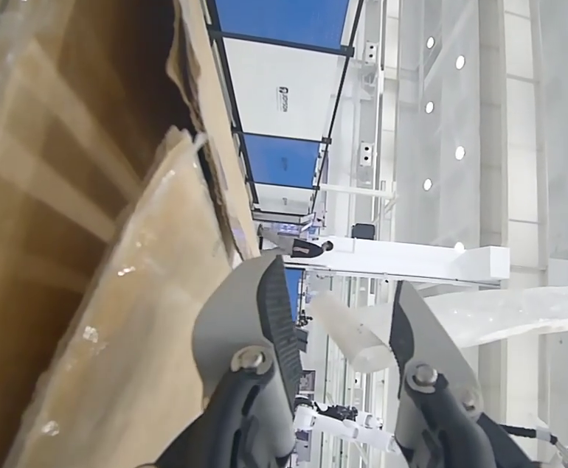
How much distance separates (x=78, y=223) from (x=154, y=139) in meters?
0.060

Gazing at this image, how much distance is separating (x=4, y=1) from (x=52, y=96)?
2.2 cm

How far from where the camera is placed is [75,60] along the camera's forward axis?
0.341 feet

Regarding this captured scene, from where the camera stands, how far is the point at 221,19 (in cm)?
287.1

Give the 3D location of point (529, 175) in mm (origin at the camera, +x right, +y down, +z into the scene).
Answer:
(3321, -850, 4484)

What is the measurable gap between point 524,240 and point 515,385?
1.969 metres

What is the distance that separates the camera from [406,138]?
19.970 feet

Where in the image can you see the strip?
(563, 302)

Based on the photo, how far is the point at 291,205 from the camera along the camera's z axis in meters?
5.638

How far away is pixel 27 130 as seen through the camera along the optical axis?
89 millimetres

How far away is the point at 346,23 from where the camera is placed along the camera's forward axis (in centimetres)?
267.4

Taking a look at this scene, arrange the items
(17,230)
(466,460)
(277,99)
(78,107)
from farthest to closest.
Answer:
(277,99) → (78,107) → (17,230) → (466,460)

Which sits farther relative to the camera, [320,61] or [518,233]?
[518,233]

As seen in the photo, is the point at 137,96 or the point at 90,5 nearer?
the point at 90,5

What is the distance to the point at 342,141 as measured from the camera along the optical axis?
20.205ft

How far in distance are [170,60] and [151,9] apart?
0.070m

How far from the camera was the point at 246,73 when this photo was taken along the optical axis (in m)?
3.263

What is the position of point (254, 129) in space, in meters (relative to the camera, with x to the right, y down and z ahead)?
(-0.302, -1.102, 4.037)
